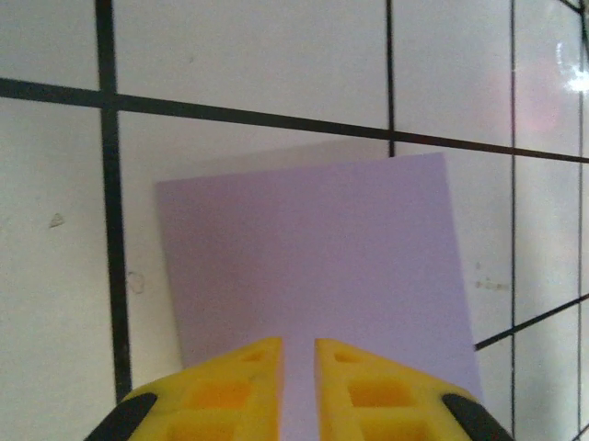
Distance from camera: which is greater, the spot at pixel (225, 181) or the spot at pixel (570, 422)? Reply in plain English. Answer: Of the spot at pixel (225, 181) and the spot at pixel (570, 422), the one with the larger depth is the spot at pixel (570, 422).
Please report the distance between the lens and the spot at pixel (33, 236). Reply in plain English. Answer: Along the camera's viewing axis, the spot at pixel (33, 236) is 78 mm out.
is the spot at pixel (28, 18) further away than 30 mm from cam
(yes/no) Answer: Yes
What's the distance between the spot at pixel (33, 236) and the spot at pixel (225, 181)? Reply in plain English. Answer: The real-world distance between the spot at pixel (33, 236) and the spot at pixel (225, 181) is approximately 47 mm.
